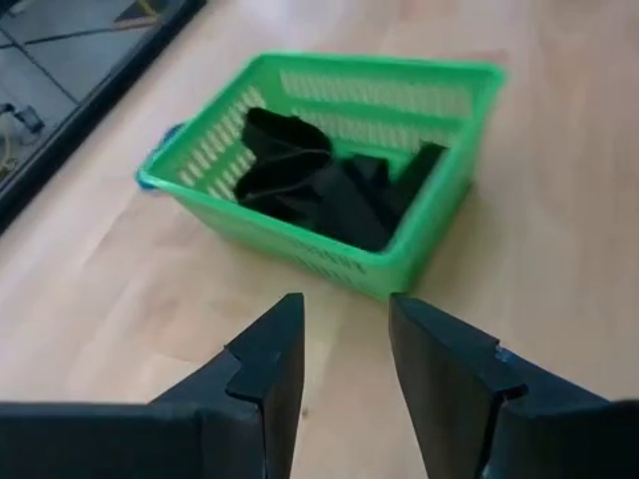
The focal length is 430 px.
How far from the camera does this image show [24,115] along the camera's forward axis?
272.6 cm

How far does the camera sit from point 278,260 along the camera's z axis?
0.233m

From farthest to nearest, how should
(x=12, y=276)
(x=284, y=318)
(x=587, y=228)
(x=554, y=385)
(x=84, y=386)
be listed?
(x=12, y=276) > (x=84, y=386) > (x=587, y=228) > (x=284, y=318) > (x=554, y=385)

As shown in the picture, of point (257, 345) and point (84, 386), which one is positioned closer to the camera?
point (257, 345)

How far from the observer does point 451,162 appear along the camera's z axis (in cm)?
16.6

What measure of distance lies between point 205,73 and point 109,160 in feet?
0.393

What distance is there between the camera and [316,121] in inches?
10.62

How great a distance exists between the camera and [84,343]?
237 millimetres

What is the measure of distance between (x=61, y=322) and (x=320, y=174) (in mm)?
182

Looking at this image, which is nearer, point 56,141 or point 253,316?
point 253,316

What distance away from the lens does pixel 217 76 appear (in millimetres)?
387

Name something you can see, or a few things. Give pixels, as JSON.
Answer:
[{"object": "green basket", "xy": [329, 159]}]

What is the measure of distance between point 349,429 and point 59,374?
165mm

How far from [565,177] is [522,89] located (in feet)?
0.247

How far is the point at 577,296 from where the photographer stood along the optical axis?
176 millimetres

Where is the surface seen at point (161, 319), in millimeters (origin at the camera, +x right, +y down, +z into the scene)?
(-86, 44, 232)

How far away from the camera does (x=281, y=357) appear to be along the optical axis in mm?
71

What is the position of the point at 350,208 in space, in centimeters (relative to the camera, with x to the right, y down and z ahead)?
(1.3, -1.4, 19.0)
